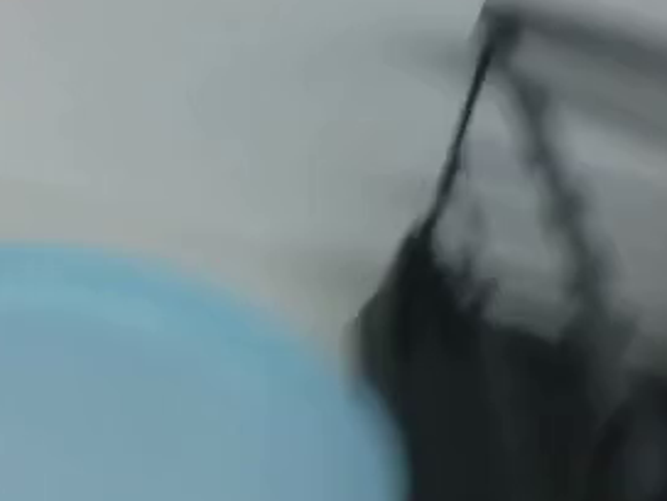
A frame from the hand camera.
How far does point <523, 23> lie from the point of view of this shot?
around 58.8 centimeters
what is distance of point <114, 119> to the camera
around 62.7 centimeters
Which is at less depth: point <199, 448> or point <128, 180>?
point <199, 448>
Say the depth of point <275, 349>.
around 57.7 centimeters
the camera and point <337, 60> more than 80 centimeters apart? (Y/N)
N
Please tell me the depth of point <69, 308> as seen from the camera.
around 55.5 centimeters
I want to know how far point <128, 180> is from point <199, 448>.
around 16.7 centimeters
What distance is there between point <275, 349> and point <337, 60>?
around 12.7 centimeters
